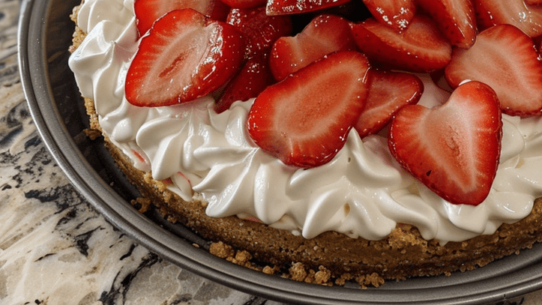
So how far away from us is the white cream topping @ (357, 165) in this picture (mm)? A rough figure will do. Roughly 329 mm.
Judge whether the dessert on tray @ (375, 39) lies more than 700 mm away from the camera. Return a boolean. false
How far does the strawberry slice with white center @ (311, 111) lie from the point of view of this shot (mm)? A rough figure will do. Around 334 mm.
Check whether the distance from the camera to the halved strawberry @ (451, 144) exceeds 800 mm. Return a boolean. false
